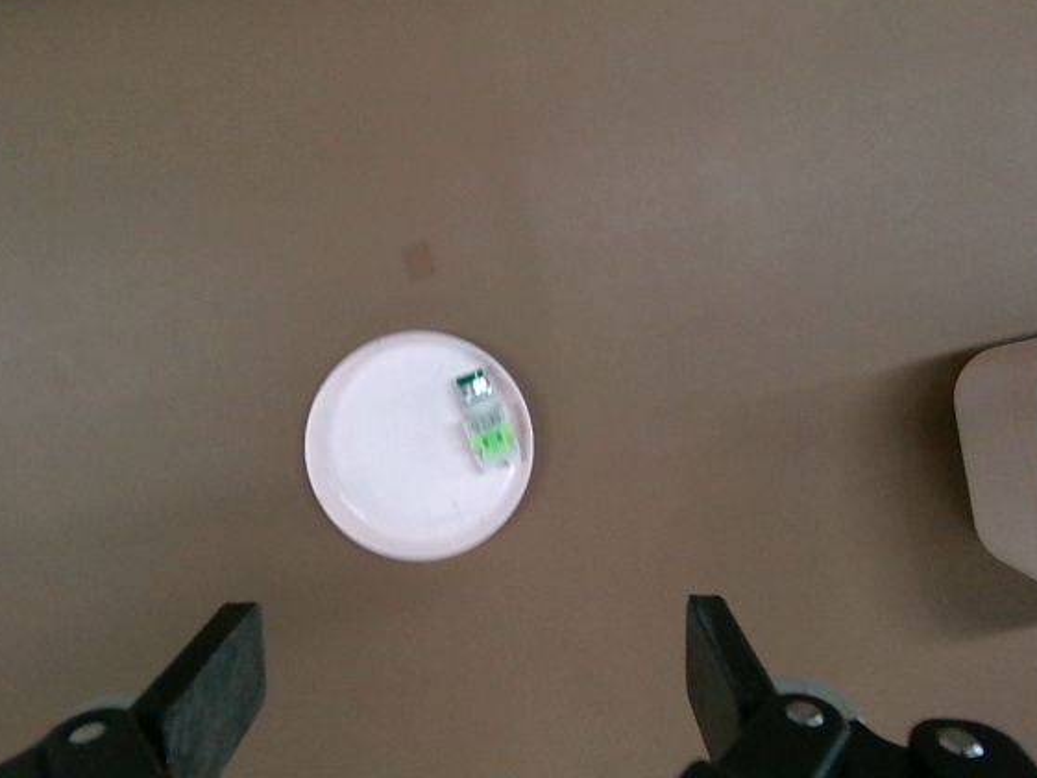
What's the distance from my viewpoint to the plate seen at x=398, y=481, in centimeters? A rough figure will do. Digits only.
60
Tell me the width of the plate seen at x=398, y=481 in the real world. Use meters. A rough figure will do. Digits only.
0.19
